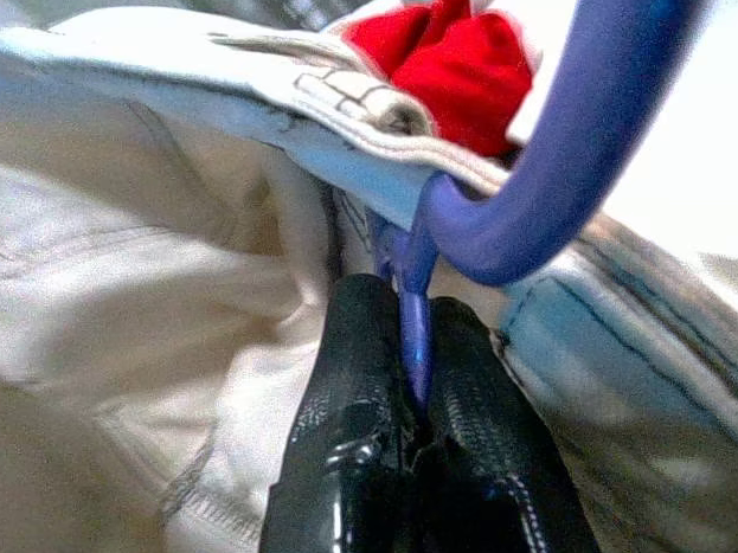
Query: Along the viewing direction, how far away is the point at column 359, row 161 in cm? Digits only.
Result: 7.4
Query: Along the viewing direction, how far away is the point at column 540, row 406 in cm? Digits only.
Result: 8.0
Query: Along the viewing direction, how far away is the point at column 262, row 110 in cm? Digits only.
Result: 7.8
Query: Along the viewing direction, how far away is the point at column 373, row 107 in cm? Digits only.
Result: 6.8
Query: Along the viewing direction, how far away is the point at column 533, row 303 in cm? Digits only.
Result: 7.2
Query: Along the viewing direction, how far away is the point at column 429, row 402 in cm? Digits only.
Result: 6.7
